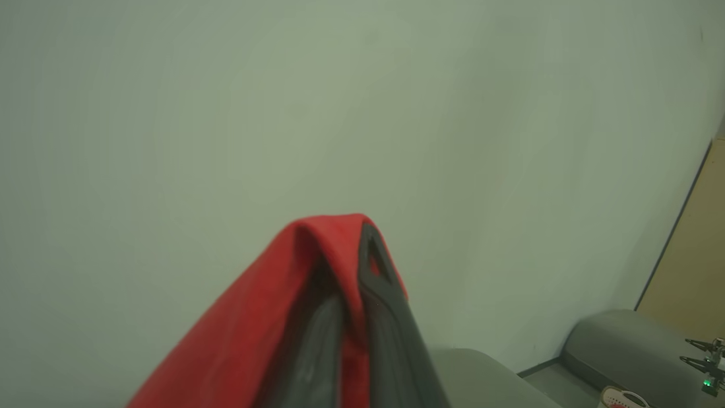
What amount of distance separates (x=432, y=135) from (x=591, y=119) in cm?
38.0

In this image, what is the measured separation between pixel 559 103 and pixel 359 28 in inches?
15.32

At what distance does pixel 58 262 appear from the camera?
1.084 ft

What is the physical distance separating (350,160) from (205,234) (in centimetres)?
19.6

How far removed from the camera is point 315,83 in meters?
0.365

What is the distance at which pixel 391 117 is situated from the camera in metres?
0.420

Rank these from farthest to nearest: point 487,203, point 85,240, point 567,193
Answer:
point 567,193 > point 487,203 > point 85,240

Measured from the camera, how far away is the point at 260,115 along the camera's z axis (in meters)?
0.349

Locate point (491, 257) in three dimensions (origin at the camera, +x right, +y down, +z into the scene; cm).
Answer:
(27.3, 11.2, 67.4)

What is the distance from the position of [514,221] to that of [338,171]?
1.318 feet

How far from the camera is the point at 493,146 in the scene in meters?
0.519

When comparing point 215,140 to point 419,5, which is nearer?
point 215,140

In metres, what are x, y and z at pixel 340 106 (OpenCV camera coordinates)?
(-0.026, -0.113, 0.386)

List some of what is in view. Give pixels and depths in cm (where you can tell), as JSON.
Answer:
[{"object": "pale wall", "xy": [210, 96], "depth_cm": 32.4}, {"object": "red clothing", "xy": [243, 359]}]

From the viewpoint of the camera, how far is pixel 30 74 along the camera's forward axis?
27.0cm

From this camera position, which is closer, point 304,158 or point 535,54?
point 304,158

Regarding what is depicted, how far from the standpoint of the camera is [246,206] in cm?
38.0

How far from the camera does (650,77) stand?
70.1 centimetres
